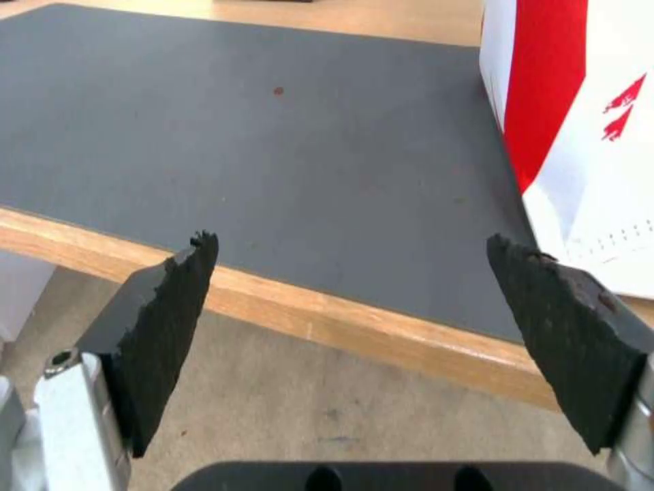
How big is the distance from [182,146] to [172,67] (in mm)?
170

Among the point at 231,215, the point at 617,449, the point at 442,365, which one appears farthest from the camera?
the point at 231,215

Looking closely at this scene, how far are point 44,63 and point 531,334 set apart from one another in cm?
61.6

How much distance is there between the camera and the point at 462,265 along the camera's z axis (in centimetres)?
23.8

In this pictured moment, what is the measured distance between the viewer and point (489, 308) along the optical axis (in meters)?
0.214

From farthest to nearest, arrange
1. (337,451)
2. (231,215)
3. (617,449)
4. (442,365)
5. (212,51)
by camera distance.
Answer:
1. (337,451)
2. (212,51)
3. (231,215)
4. (442,365)
5. (617,449)

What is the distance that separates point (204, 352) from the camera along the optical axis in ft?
3.673

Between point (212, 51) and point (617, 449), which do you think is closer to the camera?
point (617, 449)

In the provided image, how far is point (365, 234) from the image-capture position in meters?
0.262

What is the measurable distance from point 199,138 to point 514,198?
30.5cm

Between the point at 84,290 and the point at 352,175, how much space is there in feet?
4.502

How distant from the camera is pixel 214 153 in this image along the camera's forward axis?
1.098 ft

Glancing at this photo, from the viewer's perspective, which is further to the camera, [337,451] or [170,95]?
[337,451]

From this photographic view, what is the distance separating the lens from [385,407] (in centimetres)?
101.7

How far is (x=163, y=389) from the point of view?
3.60 inches

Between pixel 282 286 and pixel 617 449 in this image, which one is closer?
pixel 617 449

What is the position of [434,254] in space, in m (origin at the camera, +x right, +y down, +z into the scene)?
(0.078, 0.005, 0.247)

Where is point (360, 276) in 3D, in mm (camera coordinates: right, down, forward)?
(22, 16, 237)

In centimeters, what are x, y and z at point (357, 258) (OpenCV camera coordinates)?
(2.2, 0.7, 24.7)

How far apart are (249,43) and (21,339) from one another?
122.9 centimetres

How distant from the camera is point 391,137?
1.117 ft

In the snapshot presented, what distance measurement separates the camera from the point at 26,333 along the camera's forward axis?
1.158m
